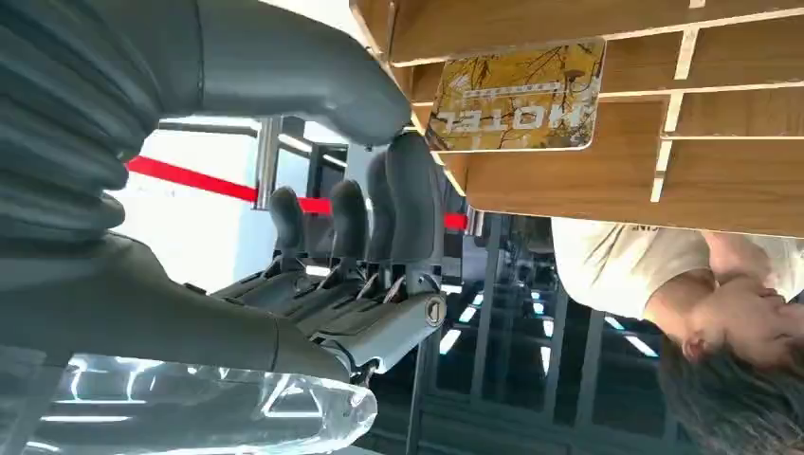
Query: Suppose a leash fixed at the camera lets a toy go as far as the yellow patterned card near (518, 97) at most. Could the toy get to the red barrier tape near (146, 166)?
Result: no
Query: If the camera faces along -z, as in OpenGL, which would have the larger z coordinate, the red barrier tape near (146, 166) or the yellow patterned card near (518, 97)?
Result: the yellow patterned card
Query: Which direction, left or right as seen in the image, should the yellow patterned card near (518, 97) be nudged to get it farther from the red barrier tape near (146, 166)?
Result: right
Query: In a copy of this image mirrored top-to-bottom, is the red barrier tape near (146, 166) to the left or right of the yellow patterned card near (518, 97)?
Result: left
